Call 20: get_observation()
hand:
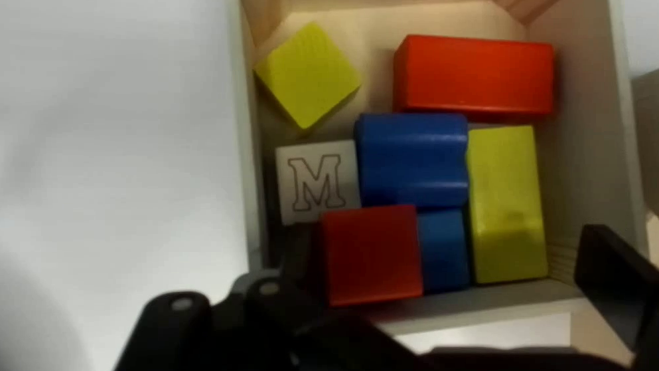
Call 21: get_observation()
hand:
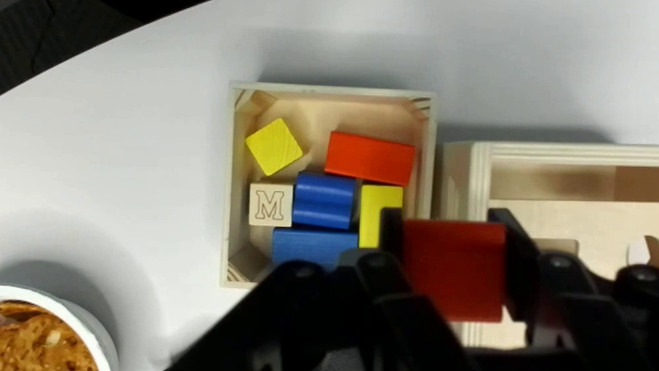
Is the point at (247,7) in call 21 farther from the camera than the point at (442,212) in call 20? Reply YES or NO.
YES
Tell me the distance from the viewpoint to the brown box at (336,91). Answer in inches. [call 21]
12.0
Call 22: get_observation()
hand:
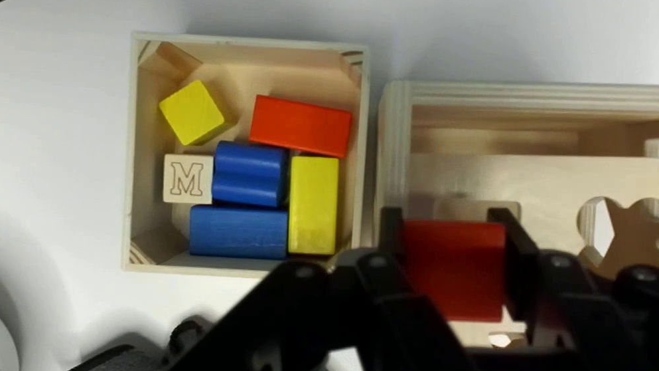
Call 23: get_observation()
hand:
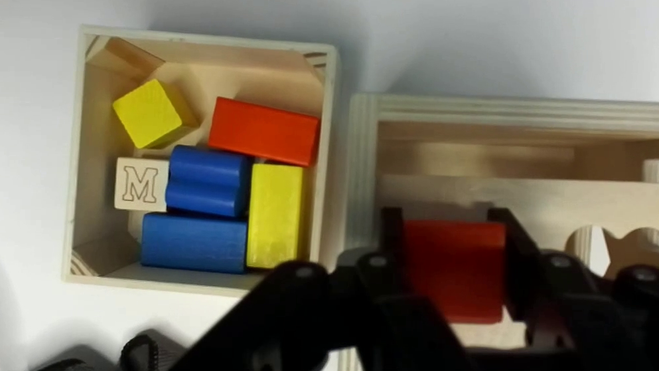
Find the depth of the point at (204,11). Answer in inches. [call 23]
12.2
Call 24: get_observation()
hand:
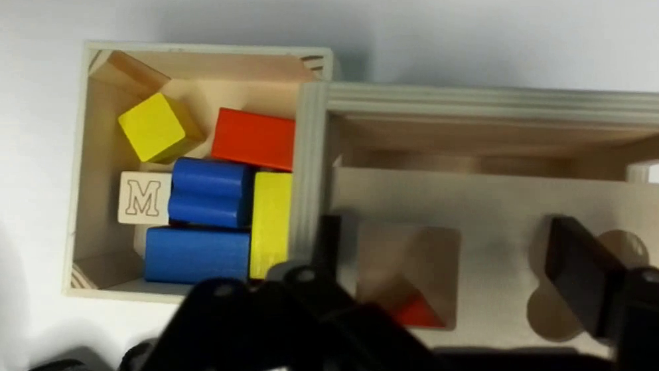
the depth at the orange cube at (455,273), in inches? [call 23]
5.6
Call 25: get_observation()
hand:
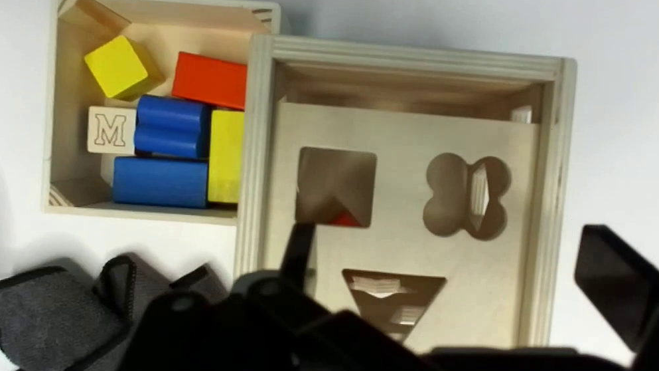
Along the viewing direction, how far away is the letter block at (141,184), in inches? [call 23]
11.3
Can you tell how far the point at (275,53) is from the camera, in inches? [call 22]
11.2
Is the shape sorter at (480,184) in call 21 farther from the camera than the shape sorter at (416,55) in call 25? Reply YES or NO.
YES
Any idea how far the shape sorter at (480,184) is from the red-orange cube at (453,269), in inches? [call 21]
3.4
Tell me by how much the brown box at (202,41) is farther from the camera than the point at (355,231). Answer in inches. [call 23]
3.1
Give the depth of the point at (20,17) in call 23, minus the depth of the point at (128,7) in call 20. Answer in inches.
4.2
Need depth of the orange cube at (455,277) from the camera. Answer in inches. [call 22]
5.8
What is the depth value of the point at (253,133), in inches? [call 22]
11.7
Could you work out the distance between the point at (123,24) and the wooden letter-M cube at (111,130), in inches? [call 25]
2.9
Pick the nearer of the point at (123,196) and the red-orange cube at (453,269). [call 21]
red-orange cube at (453,269)
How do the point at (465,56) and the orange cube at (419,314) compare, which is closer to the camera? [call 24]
orange cube at (419,314)
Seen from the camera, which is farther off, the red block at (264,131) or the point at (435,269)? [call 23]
red block at (264,131)
